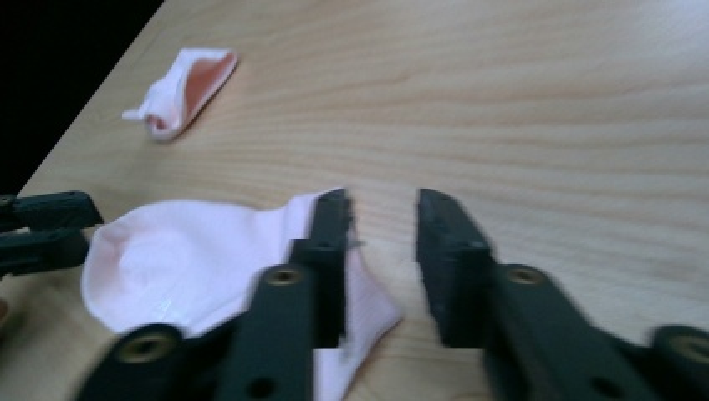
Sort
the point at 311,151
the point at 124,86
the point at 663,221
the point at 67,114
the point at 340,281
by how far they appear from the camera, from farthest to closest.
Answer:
the point at 67,114, the point at 124,86, the point at 311,151, the point at 663,221, the point at 340,281

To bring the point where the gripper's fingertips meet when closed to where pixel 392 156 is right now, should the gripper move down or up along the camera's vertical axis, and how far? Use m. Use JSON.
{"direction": "up", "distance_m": 0.028}

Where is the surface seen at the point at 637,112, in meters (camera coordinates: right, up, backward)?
(0.091, 0.028, -0.115)

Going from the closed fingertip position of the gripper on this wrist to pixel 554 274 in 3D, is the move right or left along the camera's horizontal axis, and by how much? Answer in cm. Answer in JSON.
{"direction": "right", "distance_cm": 5.0}

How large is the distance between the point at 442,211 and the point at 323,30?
200 millimetres

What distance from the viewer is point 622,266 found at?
0.098 m

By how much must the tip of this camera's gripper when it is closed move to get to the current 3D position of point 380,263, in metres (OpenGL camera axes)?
(0.001, -0.015, -0.023)

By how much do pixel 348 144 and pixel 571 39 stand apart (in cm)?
10.1

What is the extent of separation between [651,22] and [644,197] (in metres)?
0.070

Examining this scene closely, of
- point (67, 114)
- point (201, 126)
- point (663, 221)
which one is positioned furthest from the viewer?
point (67, 114)

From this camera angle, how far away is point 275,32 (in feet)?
0.916

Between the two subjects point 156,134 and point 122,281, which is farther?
point 156,134

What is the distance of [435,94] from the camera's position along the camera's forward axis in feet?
0.535

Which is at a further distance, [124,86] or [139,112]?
[124,86]

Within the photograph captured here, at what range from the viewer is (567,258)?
0.105m

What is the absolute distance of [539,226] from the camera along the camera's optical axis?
0.114 m

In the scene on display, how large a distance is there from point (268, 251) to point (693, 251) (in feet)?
0.477

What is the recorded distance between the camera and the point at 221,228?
0.184m

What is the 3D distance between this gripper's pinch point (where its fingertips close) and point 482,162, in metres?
0.050

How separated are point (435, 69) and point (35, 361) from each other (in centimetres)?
28.9

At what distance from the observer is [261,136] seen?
0.218m

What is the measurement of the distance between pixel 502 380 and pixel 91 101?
21.72 inches

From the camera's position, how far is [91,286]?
197mm

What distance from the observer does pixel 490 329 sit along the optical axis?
70 millimetres

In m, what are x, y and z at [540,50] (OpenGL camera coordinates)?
(0.076, 0.061, -0.145)

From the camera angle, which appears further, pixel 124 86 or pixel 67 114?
pixel 67 114

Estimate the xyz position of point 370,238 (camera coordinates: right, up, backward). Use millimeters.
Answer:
(7, -15, -144)
